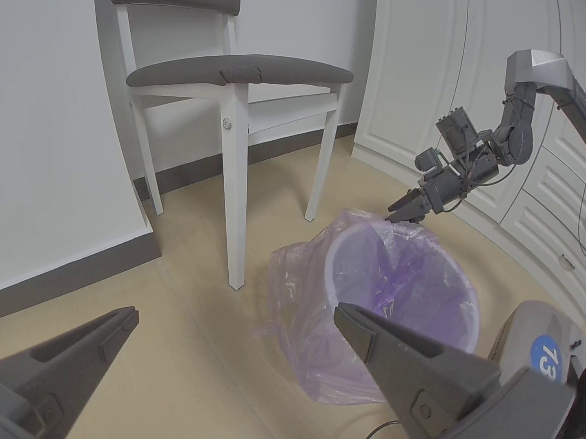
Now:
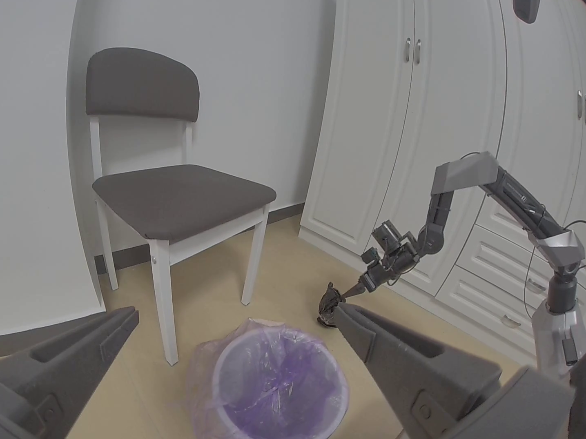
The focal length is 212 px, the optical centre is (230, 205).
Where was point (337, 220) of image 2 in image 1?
[397, 135]
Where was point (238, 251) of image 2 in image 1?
[291, 168]
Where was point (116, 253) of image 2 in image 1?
[158, 174]
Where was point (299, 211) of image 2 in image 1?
[351, 131]
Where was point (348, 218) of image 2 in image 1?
[409, 132]
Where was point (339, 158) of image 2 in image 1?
[397, 64]
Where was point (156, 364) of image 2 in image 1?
[218, 289]
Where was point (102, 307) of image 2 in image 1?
[149, 229]
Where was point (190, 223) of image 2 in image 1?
[278, 66]
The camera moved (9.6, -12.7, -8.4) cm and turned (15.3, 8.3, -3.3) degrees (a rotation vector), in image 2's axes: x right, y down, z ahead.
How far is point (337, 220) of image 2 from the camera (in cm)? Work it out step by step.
Match in image 1: (397, 135)
Lens distortion: too large to triangulate
Depth ≈ 102.3 cm
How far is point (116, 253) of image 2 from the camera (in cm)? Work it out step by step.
Match in image 1: (158, 174)
Lens distortion: too large to triangulate
Depth ≈ 77.3 cm
